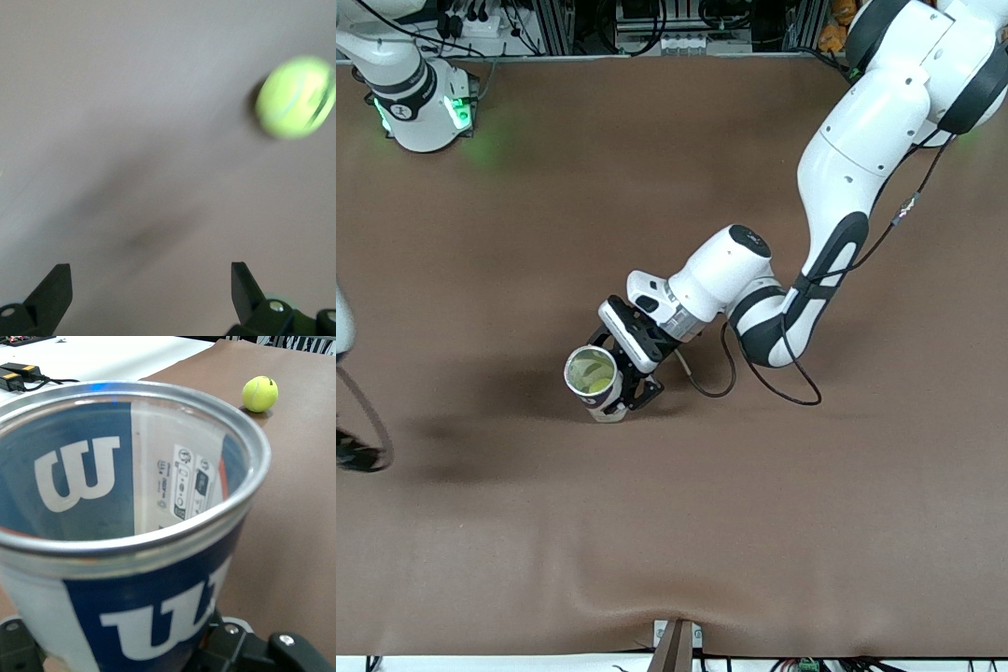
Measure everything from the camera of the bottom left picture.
What would you say the width of the yellow-green tennis ball at (260,393) is?
About 6.7 cm

The yellow-green tennis ball at (260,393) — depth?
About 52.3 cm

